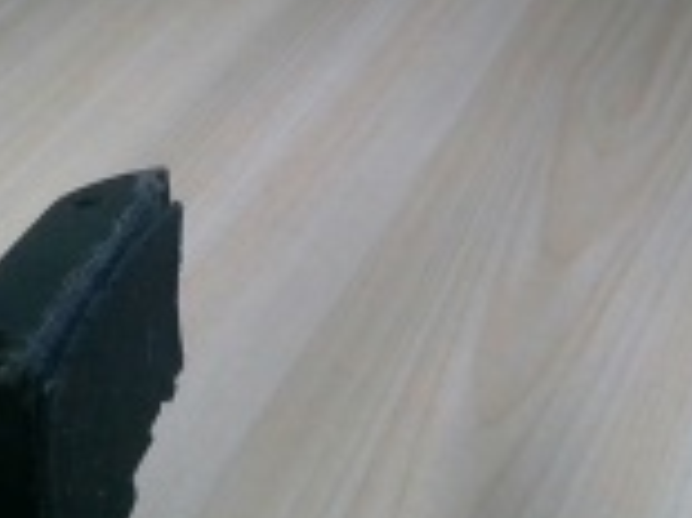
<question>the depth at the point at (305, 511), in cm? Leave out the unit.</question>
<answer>17.6</answer>
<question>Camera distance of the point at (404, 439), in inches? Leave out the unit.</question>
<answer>7.3</answer>
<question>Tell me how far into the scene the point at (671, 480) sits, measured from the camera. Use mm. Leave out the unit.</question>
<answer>181</answer>
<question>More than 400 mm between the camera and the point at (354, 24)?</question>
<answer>No.</answer>
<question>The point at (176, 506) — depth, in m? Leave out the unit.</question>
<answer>0.177</answer>
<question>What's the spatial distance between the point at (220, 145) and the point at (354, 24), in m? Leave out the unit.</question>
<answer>0.057</answer>
